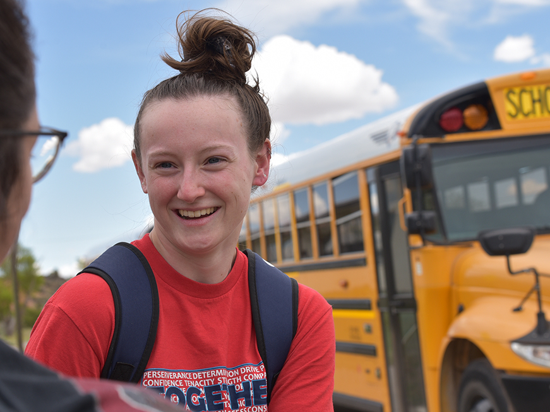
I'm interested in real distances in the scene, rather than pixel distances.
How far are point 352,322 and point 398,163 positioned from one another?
153cm

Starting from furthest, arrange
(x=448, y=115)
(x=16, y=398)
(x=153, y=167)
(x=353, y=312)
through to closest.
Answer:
(x=353, y=312) → (x=448, y=115) → (x=153, y=167) → (x=16, y=398)

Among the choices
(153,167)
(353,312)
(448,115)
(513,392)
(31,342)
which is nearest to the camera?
(31,342)

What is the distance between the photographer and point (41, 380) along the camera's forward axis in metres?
0.66

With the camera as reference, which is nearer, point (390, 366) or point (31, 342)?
point (31, 342)

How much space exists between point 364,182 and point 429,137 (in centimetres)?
89

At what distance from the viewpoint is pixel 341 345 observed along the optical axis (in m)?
5.81

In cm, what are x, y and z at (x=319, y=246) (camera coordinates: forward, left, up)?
(608, -41, -38)

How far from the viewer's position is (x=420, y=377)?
4.78m

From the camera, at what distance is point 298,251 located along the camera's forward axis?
21.3 ft

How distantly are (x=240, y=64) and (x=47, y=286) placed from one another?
25.3 m

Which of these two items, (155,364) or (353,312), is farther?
(353,312)

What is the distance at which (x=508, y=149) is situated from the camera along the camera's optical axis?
458cm

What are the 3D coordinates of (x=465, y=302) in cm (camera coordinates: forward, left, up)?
(446, -128, -65)

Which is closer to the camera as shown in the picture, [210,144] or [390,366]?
[210,144]

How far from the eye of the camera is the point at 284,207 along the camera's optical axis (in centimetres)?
674

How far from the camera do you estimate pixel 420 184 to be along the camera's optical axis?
4329 millimetres

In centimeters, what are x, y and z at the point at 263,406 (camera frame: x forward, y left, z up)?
(151, 3, -46)

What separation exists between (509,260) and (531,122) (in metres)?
1.10

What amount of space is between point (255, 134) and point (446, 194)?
119 inches

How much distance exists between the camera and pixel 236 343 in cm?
154

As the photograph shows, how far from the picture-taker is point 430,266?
15.1 feet

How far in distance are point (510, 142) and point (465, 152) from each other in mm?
317
